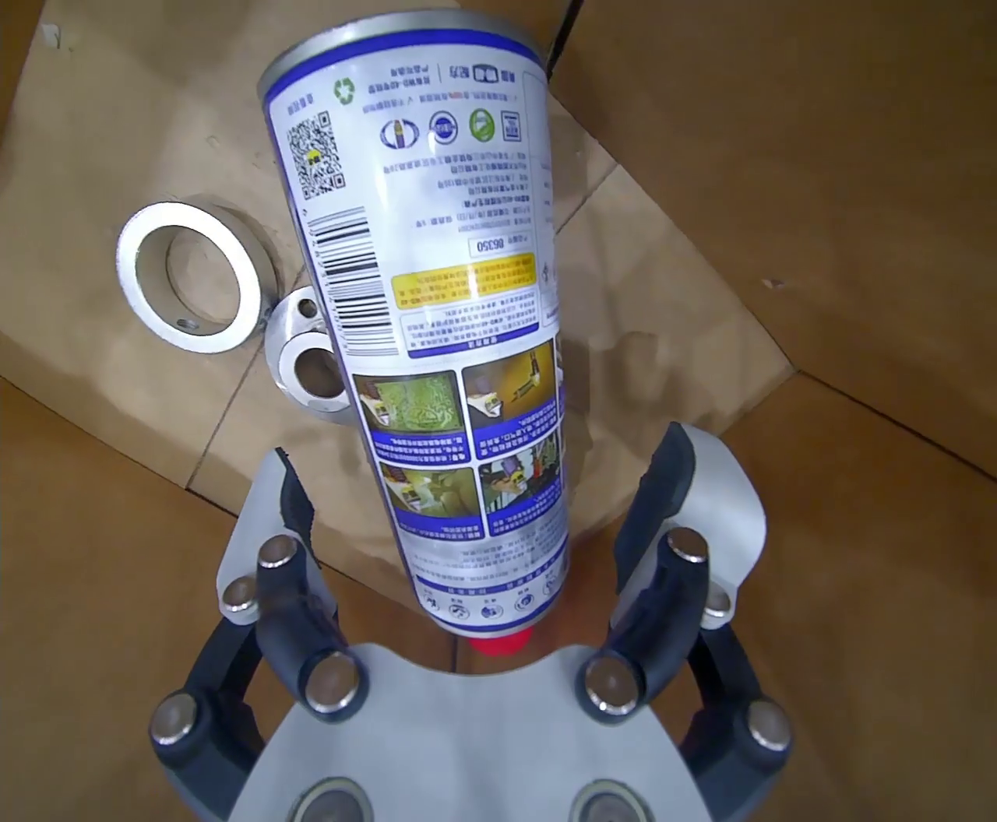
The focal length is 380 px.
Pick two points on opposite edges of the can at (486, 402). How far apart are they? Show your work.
True size ≈ 15.2 cm
Endpoints: (383, 15), (544, 615)
Apparent size = √((544 - 383)² + (615 - 15)²) = 621 px
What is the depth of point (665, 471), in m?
0.089
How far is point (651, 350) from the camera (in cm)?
15.3
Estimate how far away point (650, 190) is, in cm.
12.4
